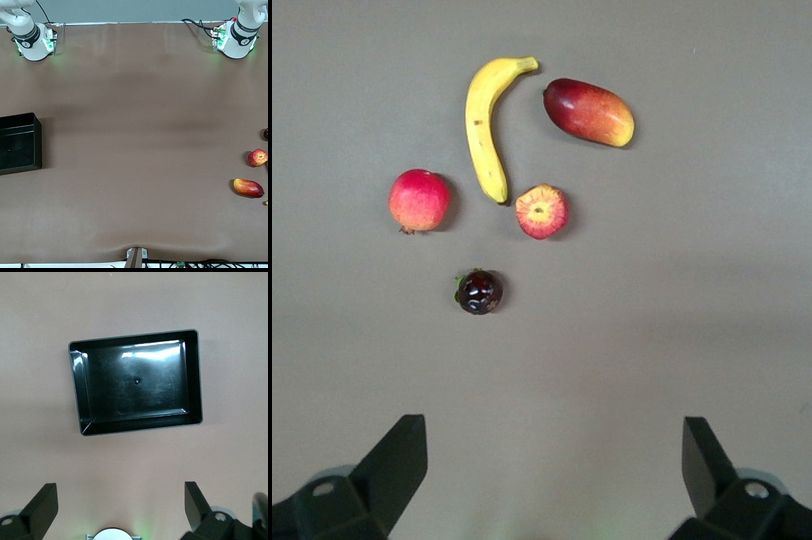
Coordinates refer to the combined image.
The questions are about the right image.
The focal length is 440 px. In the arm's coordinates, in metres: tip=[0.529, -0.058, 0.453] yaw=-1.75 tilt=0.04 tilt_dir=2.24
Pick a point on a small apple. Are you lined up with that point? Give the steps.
Small apple: pixel (541, 210)
Spot straight below the gripper: (583, 280)
Offset right in the image: about -0.049 m
Offset up in the image: about 0.096 m
Image right, in the arm's axes = (cos(yaw), sin(yaw)) = (cos(-1.75), sin(-1.75)) = (-0.178, -0.984)
Image up, in the arm's axes = (-sin(yaw), cos(yaw)) = (0.984, -0.178)
Move = offset right * image right + offset up * image up = -0.049 * (-0.178, -0.984) + 0.096 * (0.984, -0.178) = (0.103, 0.031) m
New position = tip + move = (0.529, -0.058) + (0.103, 0.031) = (0.632, -0.027) m
Distance to move = sqrt(0.103^2 + 0.031^2) = 0.108 m
Lined up (within 0.02 m)? 0.108 >= 0.02, so no
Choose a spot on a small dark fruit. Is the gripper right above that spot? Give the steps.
Small dark fruit: pixel (478, 292)
Spot straight below the gripper: (583, 280)
Offset right in the image: about -0.139 m
Offset up in the image: about -0.009 m
Image right, in the arm's axes = (cos(yaw), sin(yaw)) = (cos(-1.75), sin(-1.75)) = (-0.178, -0.984)
Image up, in the arm's axes = (-sin(yaw), cos(yaw)) = (0.984, -0.178)
Move = offset right * image right + offset up * image up = -0.139 * (-0.178, -0.984) + (-0.009) * (0.984, -0.178) = (0.016, 0.138) m
New position = tip + move = (0.529, -0.058) + (0.016, 0.138) = (0.545, 0.080) m
Distance to move = sqrt(0.016^2 + 0.138^2) = 0.139 m
Lined up (within 0.02 m)? 0.139 >= 0.02, so no
